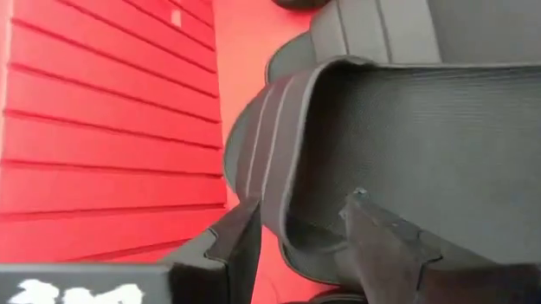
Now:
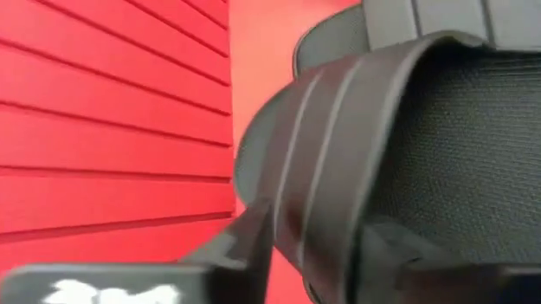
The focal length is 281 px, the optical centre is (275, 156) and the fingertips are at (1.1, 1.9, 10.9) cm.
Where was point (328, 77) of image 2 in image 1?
[276, 90]
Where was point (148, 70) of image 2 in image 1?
[147, 87]
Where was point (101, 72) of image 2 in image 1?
[107, 89]
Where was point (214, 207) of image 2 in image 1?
[208, 198]
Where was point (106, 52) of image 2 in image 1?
[110, 74]
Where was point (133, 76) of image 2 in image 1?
[134, 92]
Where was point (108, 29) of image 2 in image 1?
[110, 55]
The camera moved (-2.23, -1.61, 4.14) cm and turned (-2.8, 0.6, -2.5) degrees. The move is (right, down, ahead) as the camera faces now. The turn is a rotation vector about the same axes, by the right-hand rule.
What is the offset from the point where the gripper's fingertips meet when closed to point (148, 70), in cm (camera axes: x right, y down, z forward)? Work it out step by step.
Same point in image 1: (147, 87)
Lens distortion: small
Corrected for the turn = (147, 87) rotated by (2.8, -0.6, 2.5) degrees = (145, 66)
Parallax in y = 66 - 70 = -4 px, too small to triangulate
Estimated depth ≈ 21.2 cm
Right of the camera = (x - centre x) · depth / focal length = (148 - 275) · 21.2 / 281 = -9.6 cm
Down from the camera = (y - centre y) · depth / focal length = (70 - 156) · 21.2 / 281 = -6.5 cm
Offset = (right, down, depth) - fingertips = (-9.6, -6.5, 21.2) - (1.1, 1.9, 10.9) = (-10.7, -8.4, 10.3) cm
Would the fingertips close on that exact spot? no
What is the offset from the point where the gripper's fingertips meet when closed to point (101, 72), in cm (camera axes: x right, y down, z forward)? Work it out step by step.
Same point in image 1: (107, 89)
Lens distortion: small
Corrected for the turn = (107, 89) rotated by (2.8, -0.6, 2.5) degrees = (104, 66)
Parallax in y = 66 - 72 = -6 px, too small to triangulate
Estimated depth ≈ 18.2 cm
Right of the camera = (x - centre x) · depth / focal length = (101 - 275) · 18.2 / 281 = -11.3 cm
Down from the camera = (y - centre y) · depth / focal length = (72 - 156) · 18.2 / 281 = -5.4 cm
Offset = (right, down, depth) - fingertips = (-11.3, -5.4, 18.2) - (1.1, 1.9, 10.9) = (-12.4, -7.3, 7.3) cm
Would the fingertips close on that exact spot? no
